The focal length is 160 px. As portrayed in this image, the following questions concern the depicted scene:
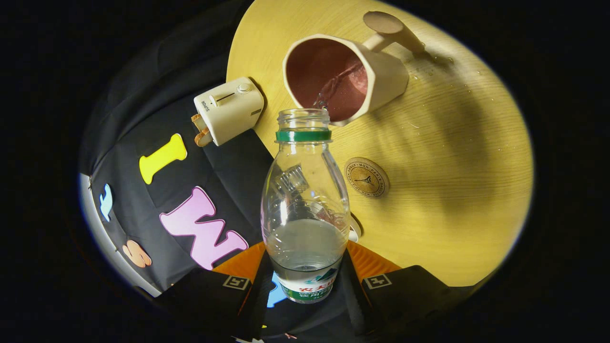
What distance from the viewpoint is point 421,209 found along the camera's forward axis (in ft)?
0.678

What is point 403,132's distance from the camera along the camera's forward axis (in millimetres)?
158

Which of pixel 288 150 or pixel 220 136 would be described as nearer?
pixel 288 150

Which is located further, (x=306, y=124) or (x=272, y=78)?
(x=272, y=78)

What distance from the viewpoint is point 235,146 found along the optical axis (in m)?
0.617

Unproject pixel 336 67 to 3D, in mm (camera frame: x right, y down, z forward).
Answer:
(29, -138, 127)

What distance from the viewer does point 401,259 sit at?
36.9 centimetres

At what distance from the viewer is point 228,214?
0.561 metres

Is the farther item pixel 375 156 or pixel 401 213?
pixel 401 213

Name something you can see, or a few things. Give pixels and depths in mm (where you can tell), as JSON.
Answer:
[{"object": "wooden table", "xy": [457, 143]}, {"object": "cup", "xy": [377, 76], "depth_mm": 63}]

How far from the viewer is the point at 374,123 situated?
0.185 metres

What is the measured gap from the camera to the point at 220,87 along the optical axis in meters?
0.281

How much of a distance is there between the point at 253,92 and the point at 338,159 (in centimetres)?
28.3

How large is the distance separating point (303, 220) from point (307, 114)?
0.218ft

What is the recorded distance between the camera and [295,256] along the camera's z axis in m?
0.086

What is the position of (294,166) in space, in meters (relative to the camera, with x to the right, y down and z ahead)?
(-0.008, -0.007, 0.082)

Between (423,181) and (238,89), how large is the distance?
0.438 metres

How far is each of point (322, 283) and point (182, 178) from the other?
721mm
